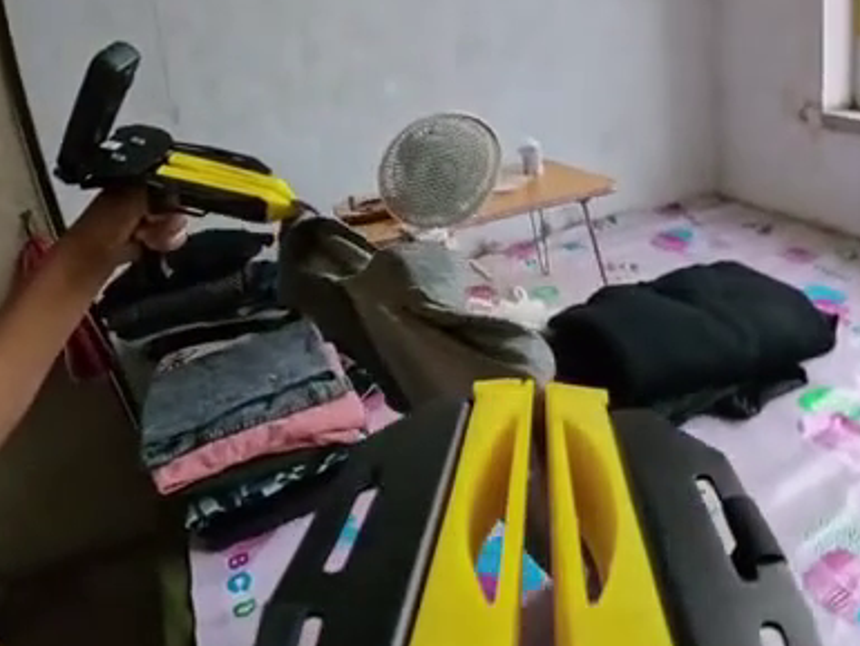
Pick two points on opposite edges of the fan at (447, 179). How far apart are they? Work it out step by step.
Actual span ≈ 21.5 cm
Edges: (399, 131), (477, 209)
Apparent span = sqrt((477 - 399)^2 + (209 - 131)^2) = 110 px
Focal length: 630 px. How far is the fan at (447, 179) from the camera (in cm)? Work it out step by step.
Depth = focal length * actual span / apparent span = 630 * 21.5 / 110 = 123.1 cm
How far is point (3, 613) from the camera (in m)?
1.734
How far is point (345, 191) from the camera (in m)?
1.843
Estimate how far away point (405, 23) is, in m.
1.681
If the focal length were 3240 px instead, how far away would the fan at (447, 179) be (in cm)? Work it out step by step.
Depth = focal length * actual span / apparent span = 3240 * 21.5 / 110 = 633.3 cm
